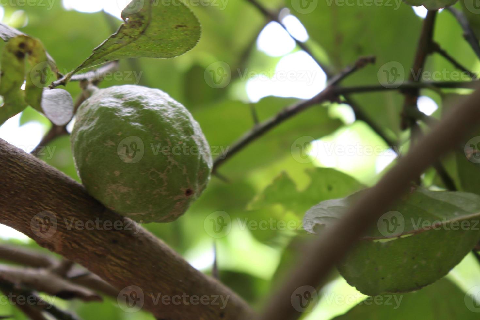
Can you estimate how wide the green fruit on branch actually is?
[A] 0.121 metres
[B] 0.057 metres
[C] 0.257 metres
B
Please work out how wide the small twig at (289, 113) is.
0.005 metres.
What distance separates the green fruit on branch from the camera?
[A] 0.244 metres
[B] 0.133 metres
A
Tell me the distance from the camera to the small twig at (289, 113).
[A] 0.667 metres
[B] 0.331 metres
B
